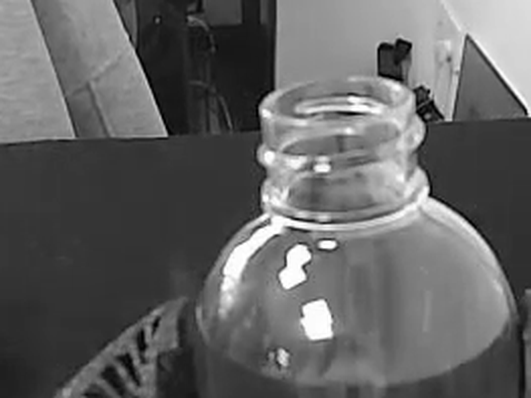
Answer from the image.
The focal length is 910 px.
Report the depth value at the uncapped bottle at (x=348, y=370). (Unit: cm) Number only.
10.9

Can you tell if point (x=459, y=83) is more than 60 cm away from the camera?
Yes

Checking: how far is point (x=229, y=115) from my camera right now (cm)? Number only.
149.7

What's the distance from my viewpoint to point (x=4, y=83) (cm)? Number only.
54.2

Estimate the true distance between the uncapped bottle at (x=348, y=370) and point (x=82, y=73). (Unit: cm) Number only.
49.1

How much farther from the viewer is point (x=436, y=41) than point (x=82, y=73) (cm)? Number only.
71.3

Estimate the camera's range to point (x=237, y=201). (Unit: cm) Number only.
44.3

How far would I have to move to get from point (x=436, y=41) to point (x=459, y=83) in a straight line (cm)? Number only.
9.8

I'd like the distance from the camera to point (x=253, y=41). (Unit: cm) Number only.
151.2

